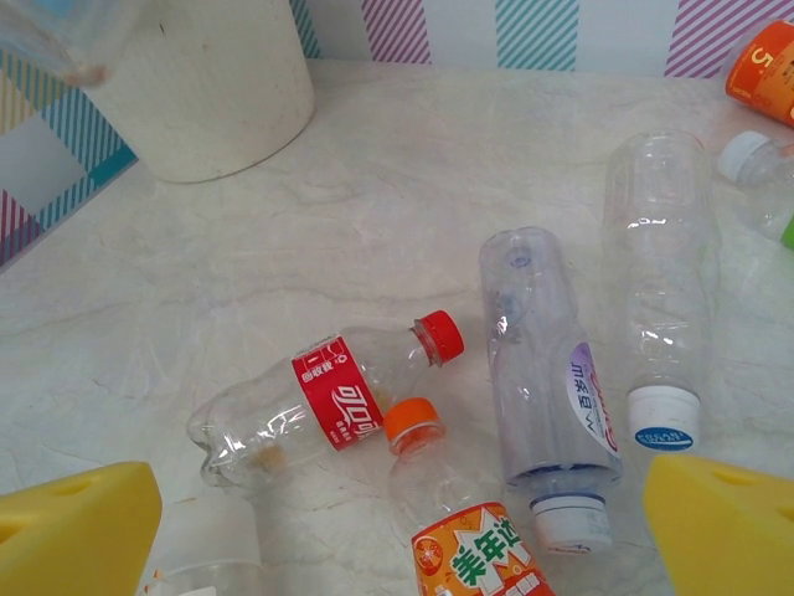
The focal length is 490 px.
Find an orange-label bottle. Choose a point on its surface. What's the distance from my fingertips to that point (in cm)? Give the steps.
Where the fingertips would meet: at (399, 483), depth ≈ 9.3 cm
Orange-label bottle: at (473, 553), depth ≈ 19.1 cm
Ahead = object depth − fingertip depth = 19.1 − 9.3 = 9.8 cm
Right of the fingertips ≈ 3.1 cm
Down from the fingertips ≈ 6.5 cm
Distance = √(ahead² + right² + down²) = √(9.8² + 3.1² + 6.5²) = 12.2 cm
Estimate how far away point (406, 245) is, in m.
0.396
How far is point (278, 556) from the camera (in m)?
0.264
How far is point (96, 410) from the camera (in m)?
0.358
